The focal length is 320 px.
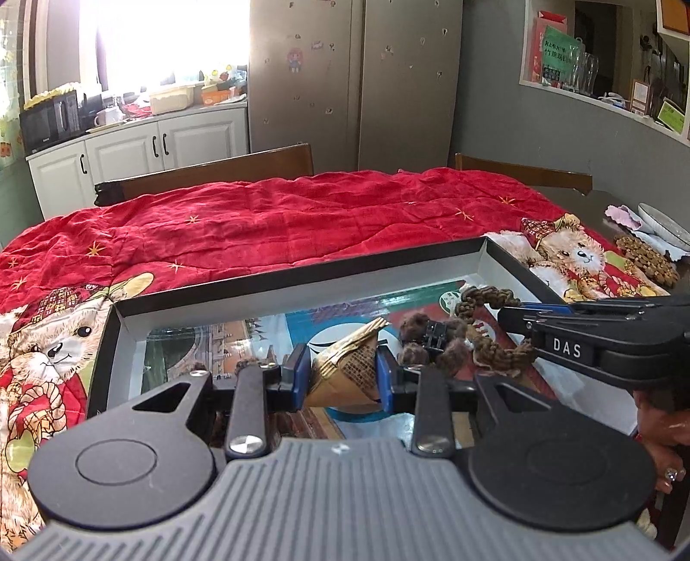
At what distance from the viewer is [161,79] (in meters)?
1.47

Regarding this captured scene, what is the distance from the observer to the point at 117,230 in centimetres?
33.0

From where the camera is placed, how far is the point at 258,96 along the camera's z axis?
1062 millimetres

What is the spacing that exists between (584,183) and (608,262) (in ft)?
1.79

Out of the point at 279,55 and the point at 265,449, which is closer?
the point at 265,449

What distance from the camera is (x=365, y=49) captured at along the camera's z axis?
41.12 inches

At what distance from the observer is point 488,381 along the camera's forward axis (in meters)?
0.09

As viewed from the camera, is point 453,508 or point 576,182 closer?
point 453,508

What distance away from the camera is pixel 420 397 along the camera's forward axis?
0.08 meters

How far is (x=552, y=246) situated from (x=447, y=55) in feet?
4.03

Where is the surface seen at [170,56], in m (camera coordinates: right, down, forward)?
(-1.045, -1.325, 1.413)

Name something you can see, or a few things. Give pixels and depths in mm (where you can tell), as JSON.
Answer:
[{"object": "red teddy-bear quilt", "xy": [280, 216], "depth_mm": 362}, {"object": "fuzzy brown hair clip", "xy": [427, 341], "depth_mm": 179}, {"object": "gold-and-brown folded pyramid ornament", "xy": [345, 363], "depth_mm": 134}, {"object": "plate", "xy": [664, 225]}, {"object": "brown scrunchie", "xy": [475, 300], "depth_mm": 223}, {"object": "ring", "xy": [671, 474]}]

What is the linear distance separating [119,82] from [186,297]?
2.13m

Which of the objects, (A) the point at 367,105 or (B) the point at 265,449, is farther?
(A) the point at 367,105

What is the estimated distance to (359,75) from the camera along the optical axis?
110.5cm

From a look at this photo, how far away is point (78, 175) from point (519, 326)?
1948mm

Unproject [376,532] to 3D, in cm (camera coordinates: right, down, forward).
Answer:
(0.5, 4.0, 3.8)

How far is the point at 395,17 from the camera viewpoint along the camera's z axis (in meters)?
0.98
